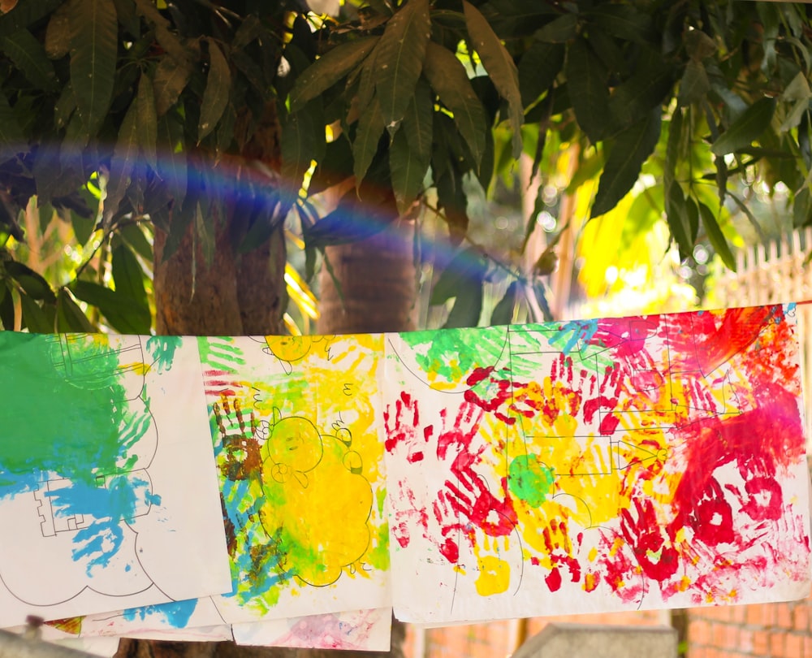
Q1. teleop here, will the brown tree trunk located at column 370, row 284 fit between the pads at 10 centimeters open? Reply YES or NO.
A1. NO

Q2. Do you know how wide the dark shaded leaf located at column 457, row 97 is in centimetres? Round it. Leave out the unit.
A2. 5

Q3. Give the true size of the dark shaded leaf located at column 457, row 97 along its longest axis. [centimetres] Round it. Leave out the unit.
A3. 19

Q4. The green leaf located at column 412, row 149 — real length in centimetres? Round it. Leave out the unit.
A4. 20

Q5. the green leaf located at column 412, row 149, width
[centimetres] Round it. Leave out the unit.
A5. 6

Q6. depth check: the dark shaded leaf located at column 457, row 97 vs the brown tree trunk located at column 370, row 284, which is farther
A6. brown tree trunk

